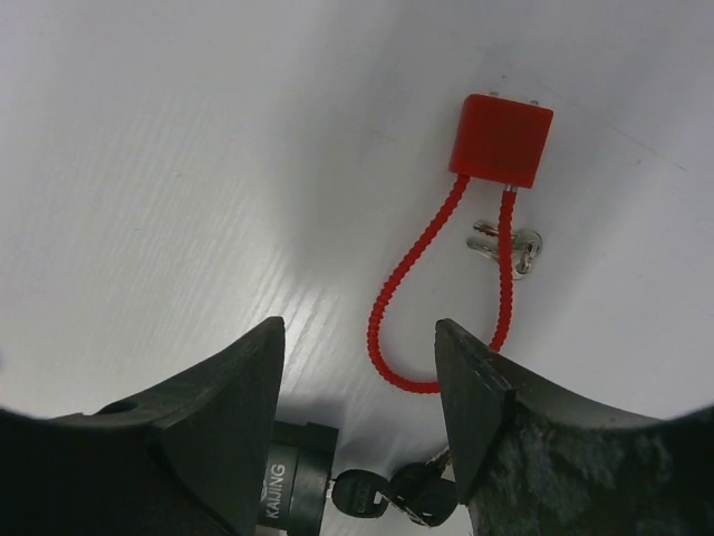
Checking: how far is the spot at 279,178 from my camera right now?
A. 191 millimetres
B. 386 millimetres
A

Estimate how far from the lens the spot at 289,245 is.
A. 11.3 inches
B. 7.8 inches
B

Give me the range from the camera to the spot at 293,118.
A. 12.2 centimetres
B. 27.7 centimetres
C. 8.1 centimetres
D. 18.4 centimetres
D

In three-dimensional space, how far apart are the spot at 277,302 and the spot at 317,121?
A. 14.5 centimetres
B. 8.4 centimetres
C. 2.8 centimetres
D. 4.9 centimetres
B

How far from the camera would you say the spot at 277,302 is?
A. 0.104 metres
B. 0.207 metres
B

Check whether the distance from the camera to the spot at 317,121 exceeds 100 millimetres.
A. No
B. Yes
B

